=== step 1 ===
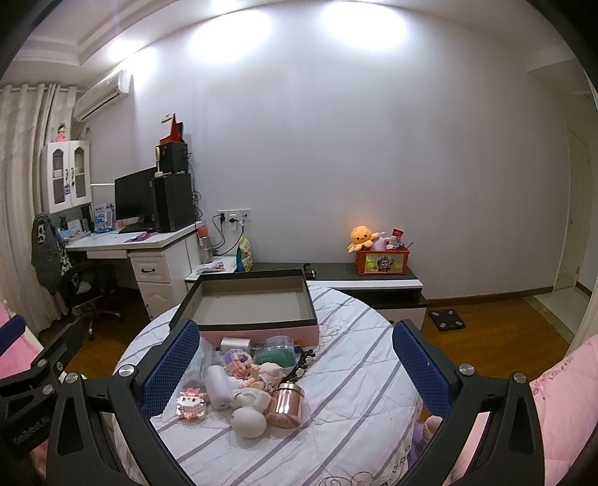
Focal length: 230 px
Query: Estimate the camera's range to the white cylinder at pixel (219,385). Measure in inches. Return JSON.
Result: {"answer_in": 10.6}
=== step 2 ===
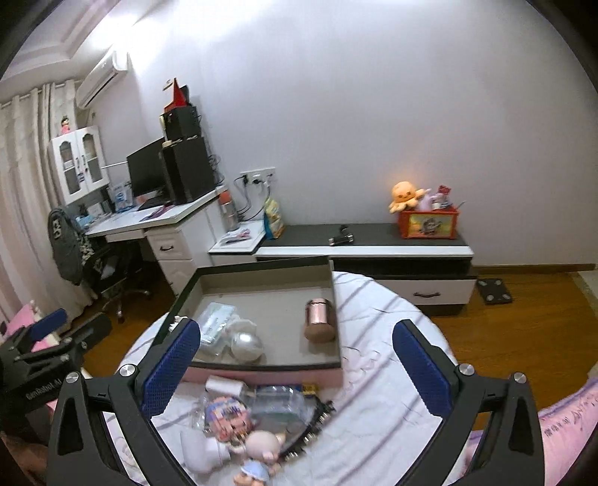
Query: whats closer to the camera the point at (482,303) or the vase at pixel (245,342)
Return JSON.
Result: {"answer": "vase at pixel (245,342)"}
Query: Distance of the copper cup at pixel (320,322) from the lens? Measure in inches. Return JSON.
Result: {"answer_in": 12.0}
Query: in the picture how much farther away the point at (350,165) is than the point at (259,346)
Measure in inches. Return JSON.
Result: {"answer_in": 36.3}
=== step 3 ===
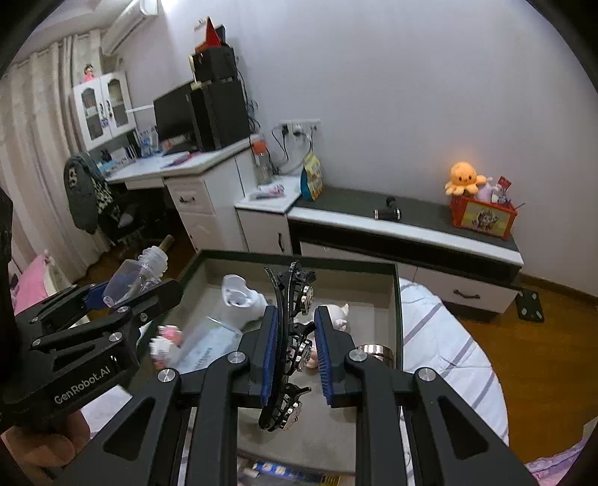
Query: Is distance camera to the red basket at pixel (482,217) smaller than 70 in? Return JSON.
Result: {"answer": true}
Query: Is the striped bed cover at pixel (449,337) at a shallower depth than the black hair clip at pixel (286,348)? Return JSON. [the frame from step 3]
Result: {"answer": false}
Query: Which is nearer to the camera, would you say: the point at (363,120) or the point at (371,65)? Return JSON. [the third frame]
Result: {"answer": "point at (371,65)"}
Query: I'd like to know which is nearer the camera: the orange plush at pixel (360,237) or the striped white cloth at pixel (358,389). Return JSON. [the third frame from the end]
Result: {"answer": "striped white cloth"}
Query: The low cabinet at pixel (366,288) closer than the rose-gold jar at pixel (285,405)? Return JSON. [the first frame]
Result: {"answer": false}
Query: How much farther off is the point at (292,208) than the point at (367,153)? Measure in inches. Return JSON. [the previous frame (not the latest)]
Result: {"answer_in": 11.3}
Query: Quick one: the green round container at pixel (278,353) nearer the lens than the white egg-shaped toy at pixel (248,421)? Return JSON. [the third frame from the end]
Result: {"answer": false}
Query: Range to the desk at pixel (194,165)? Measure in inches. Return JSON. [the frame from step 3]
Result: {"answer_in": 35.7}
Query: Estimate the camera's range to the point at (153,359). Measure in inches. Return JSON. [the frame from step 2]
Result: {"answer_in": 2.8}
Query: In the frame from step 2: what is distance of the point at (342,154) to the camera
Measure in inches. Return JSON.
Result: {"answer_in": 47.1}
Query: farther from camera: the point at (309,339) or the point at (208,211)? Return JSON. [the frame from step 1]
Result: {"answer": "point at (208,211)"}
